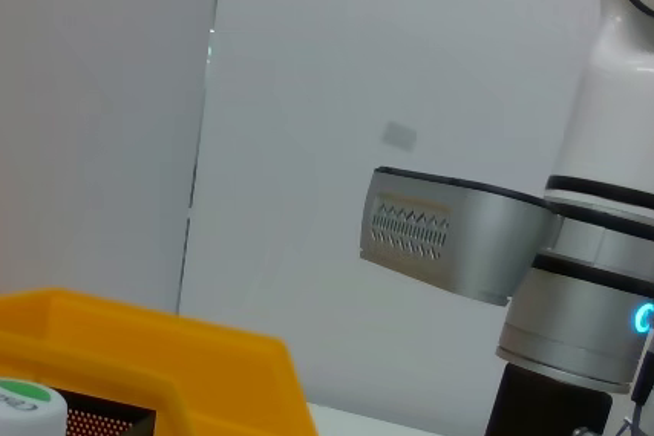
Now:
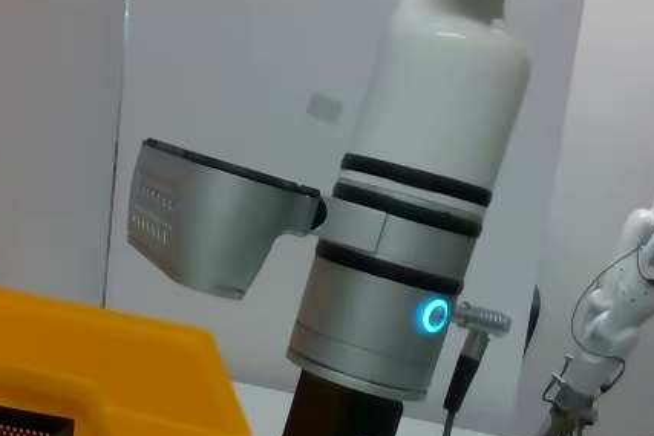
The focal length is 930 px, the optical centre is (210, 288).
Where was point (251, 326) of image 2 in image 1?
[320, 347]
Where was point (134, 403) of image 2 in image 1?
[207, 407]
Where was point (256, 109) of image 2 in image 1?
[332, 136]
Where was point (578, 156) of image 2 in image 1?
out of view
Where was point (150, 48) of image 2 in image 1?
[231, 75]
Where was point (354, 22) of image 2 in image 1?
[431, 53]
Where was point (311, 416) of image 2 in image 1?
moved
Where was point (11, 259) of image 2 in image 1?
[92, 271]
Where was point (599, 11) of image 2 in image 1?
out of view
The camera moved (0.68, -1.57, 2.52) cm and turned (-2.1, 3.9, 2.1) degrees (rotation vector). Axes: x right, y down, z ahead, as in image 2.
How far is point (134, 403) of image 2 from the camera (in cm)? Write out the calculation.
Match in image 1: (207, 407)
Lens distortion: small
With the camera's turn undone = (207, 407) rotated by (2.1, -3.9, -2.1) degrees = (147, 374)
Disparity in y = 374 - 403 = -29 px
Pixels from centre = 374 - 288 = 86 px
Depth = (focal length × move down - pixels from centre × move ahead) / disparity = (930 × (-1.57) - 86 × 2.52) / (-29) = (-1460.1 - 216.72) / (-29) = -1676.82 / (-29) = 57.8 cm
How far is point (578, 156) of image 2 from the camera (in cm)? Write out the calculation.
Match in image 1: out of view, so can't triangulate
Depth ≈ 233.3 cm
